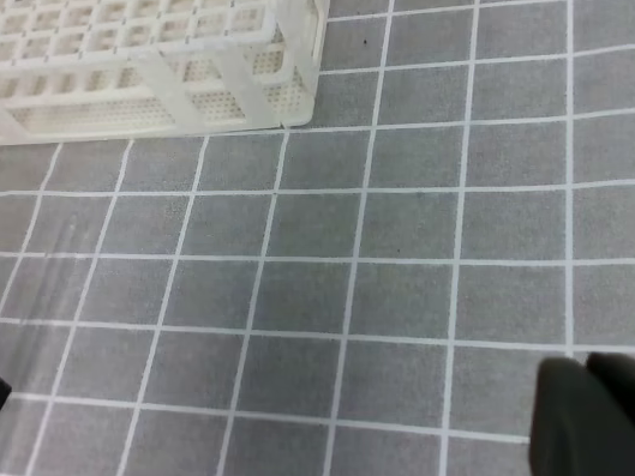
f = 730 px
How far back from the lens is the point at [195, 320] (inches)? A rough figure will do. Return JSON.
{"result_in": 14}
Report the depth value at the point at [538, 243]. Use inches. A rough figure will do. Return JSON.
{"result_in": 13}
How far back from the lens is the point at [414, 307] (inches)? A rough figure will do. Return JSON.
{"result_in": 13}
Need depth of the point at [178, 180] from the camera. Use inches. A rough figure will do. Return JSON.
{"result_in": 16}
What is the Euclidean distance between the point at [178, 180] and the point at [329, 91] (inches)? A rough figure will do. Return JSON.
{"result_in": 4}
